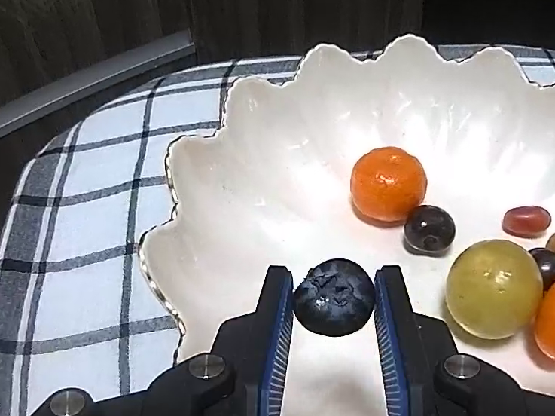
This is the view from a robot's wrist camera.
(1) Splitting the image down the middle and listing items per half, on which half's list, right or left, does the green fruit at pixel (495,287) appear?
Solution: right
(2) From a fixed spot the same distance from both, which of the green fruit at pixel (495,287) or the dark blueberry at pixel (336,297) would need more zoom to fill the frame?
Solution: the dark blueberry
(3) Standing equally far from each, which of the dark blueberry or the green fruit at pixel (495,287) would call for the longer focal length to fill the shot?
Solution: the dark blueberry
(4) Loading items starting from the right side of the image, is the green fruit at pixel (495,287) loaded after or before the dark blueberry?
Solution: before
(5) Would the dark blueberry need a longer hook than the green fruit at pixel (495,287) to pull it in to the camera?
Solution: no
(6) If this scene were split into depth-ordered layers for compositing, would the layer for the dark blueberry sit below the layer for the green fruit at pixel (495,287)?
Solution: no
